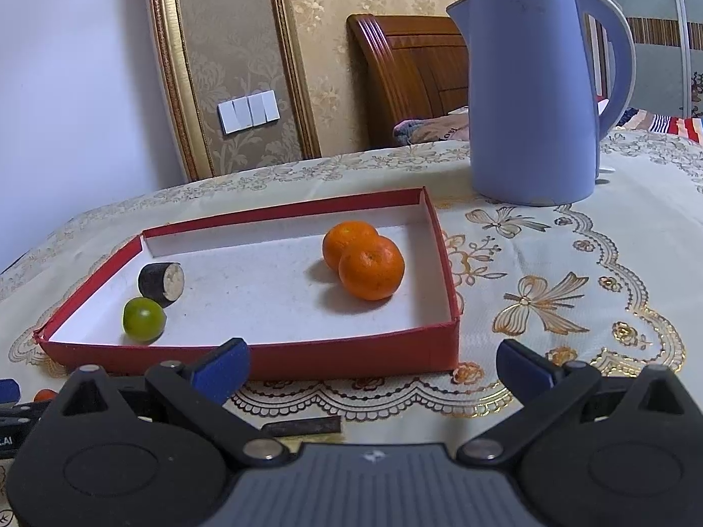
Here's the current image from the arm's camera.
Let's figure out how wide the tangerine seen at (371,266) is. (in centimeters) Leave out the unit.

4

In this picture, how far from the camera is the tangerine seen at (371,266) (centimeters)? Leave out the unit.

23

which of the wooden bed headboard and the lilac kettle does the camera see from farther away

wooden bed headboard

